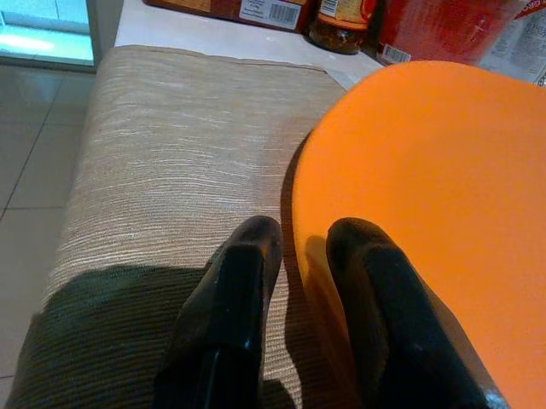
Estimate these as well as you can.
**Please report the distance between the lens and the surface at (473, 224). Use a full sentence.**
The z-distance from the camera to the surface at (473, 224) is 14.9 cm.

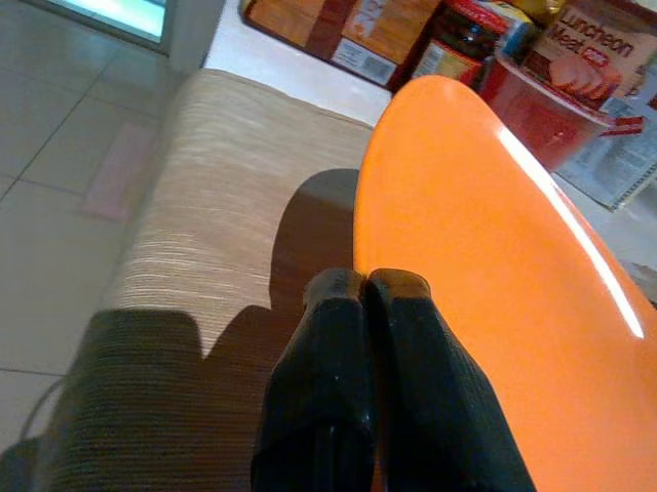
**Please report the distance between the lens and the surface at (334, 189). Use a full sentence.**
The z-distance from the camera to the surface at (334, 189) is 24.9 cm.

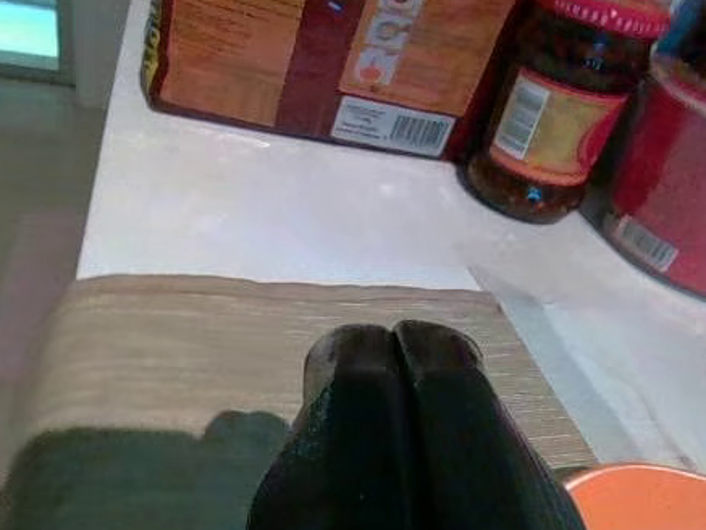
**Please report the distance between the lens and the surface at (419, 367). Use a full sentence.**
The z-distance from the camera to the surface at (419, 367) is 8.3 cm.

